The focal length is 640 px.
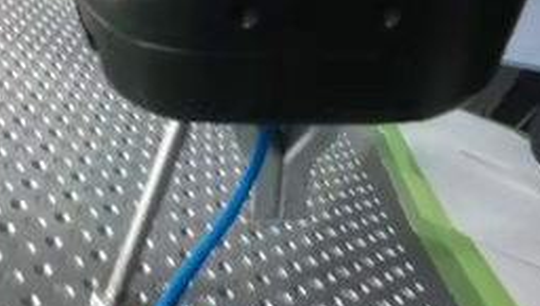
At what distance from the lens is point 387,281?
14.27 inches

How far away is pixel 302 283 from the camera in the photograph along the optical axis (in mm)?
324

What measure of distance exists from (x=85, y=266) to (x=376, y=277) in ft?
0.558

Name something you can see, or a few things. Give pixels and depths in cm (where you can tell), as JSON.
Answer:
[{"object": "cable", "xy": [199, 262]}, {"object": "plain post", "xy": [140, 214], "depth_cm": 23.3}]

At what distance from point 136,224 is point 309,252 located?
143 mm

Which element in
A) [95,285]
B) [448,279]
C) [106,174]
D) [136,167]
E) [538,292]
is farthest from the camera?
[538,292]

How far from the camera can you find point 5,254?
25.1 cm

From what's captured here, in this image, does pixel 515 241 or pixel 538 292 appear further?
pixel 515 241

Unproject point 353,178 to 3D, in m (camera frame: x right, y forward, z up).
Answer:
(0.062, 0.484, -0.019)

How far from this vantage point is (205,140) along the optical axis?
434 mm

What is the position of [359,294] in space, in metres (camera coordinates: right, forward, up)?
(0.047, 0.337, -0.074)

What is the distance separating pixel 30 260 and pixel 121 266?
4.2cm

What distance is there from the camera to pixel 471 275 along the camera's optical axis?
0.417 metres

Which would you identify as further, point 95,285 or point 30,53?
point 30,53

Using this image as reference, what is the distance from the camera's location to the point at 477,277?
41.9 cm

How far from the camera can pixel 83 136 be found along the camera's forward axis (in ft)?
1.201

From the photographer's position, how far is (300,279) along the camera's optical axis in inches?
12.90

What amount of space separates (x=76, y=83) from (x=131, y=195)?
0.445 ft
